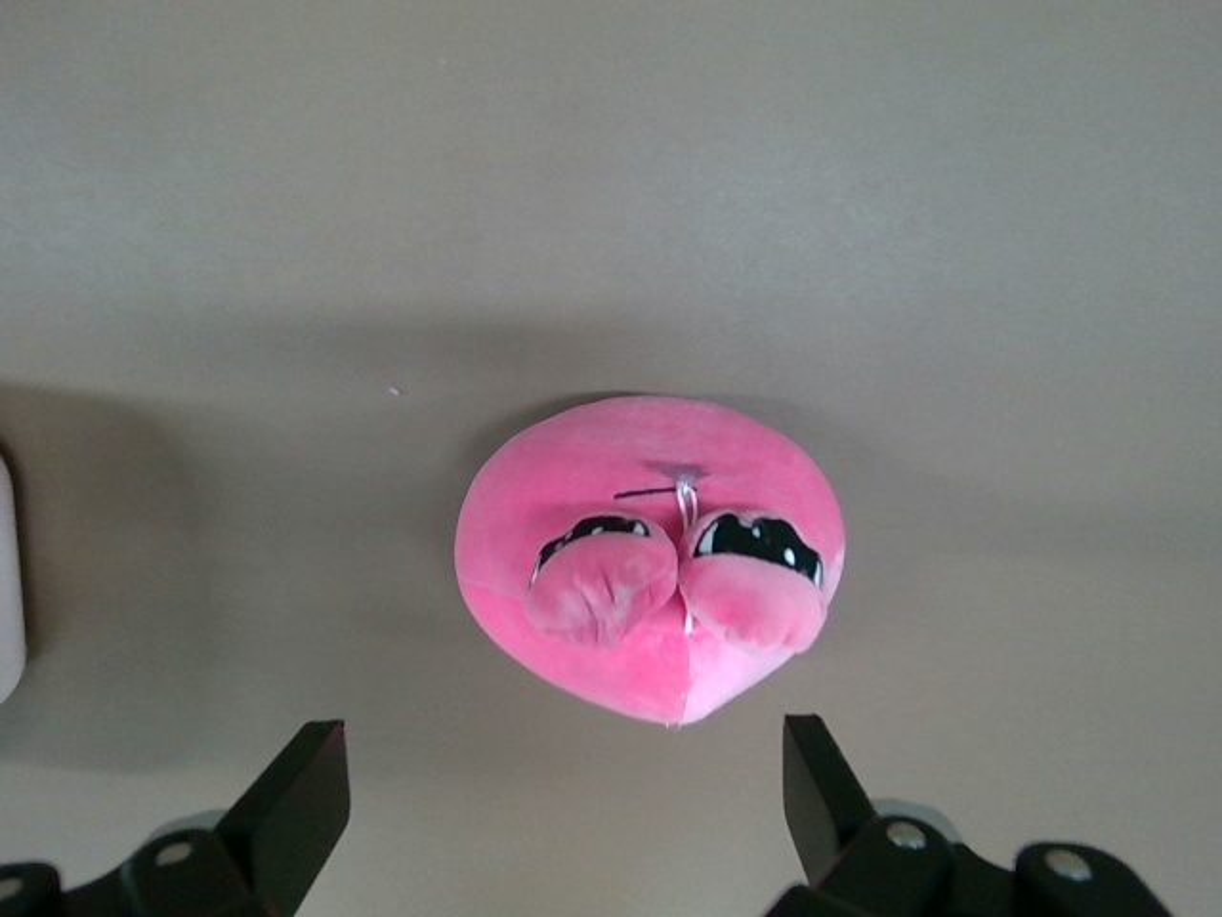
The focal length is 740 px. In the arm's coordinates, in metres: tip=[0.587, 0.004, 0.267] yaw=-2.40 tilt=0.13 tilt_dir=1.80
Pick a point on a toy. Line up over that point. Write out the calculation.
Toy: pixel (652, 543)
Going straight down, the gripper lands at: (593, 598)
Error right in the image ≈ 0.019 m
Error up in the image ≈ 0.013 m
Image right, in the arm's axes = (cos(yaw), sin(yaw)) = (cos(-2.40), sin(-2.40)) = (-0.737, -0.675)
Image up, in the arm's axes = (-sin(yaw), cos(yaw)) = (0.675, -0.737)
Move = error right × image right + error up × image up = 0.019 × (-0.737, -0.675) + 0.013 × (0.675, -0.737) = (-0.005, -0.022) m
Goal = tip + move = (0.587, 0.004) + (-0.005, -0.022) = (0.582, -0.018) m
Distance to move = √((-0.005)² + (-0.022)²) = 0.023 m
Lined up already (within 0.02 m)? 0.023 ≥ 0.02, so no
